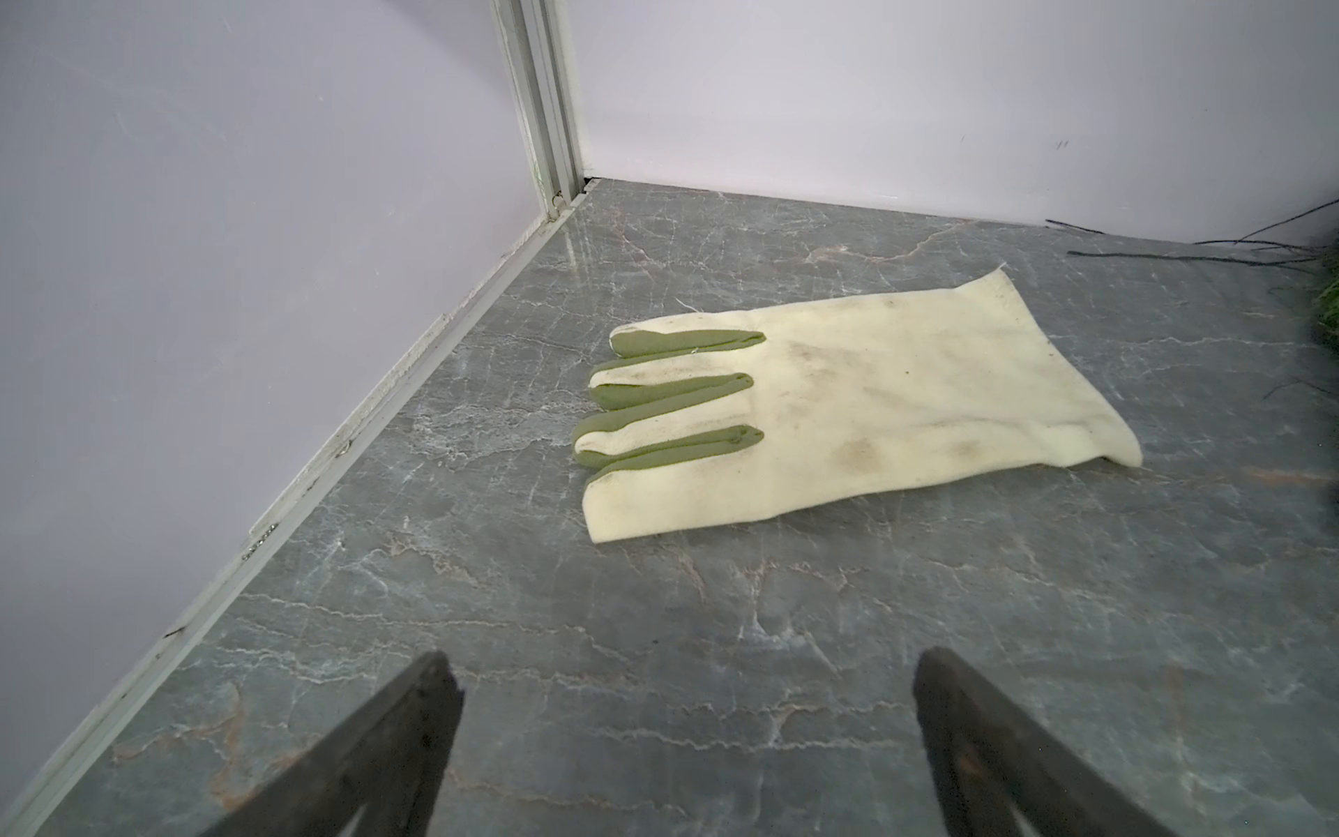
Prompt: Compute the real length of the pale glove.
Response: 26.5 cm

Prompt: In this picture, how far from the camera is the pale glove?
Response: 23.2 cm

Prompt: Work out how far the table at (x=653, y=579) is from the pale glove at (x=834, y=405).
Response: 11.9 cm

